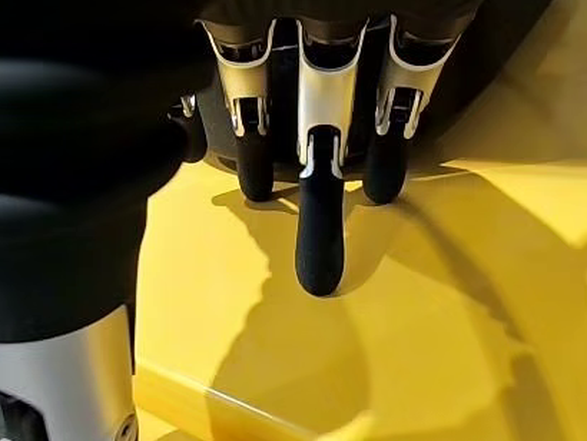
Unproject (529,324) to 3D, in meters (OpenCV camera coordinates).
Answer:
(0.058, 0.026, 0.111)

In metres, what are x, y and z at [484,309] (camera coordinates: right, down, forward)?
(0.050, 0.023, 0.118)

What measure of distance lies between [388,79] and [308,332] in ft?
0.24

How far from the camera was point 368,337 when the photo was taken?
0.12 meters

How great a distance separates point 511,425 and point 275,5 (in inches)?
3.72

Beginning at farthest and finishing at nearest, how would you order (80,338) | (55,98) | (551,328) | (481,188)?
(481,188), (551,328), (80,338), (55,98)

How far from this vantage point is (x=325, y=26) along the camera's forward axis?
104mm

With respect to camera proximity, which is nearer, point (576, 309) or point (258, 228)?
point (576, 309)

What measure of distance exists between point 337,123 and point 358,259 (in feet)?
0.14

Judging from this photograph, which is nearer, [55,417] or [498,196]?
[55,417]

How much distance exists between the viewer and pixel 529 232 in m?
0.13

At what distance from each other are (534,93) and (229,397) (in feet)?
0.55

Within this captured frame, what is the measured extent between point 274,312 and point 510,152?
4.06 inches

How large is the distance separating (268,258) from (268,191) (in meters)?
0.03

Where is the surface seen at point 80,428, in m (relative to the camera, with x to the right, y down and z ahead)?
(-0.037, 0.036, 0.079)

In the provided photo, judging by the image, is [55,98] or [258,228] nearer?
[55,98]

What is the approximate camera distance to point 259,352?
126 mm

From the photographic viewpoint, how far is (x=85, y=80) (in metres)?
0.05

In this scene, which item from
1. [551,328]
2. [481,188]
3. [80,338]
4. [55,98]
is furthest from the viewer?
[481,188]

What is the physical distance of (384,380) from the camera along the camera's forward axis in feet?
0.36

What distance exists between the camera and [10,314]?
0.207 ft

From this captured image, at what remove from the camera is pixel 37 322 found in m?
0.07

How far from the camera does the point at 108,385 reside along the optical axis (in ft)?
0.26
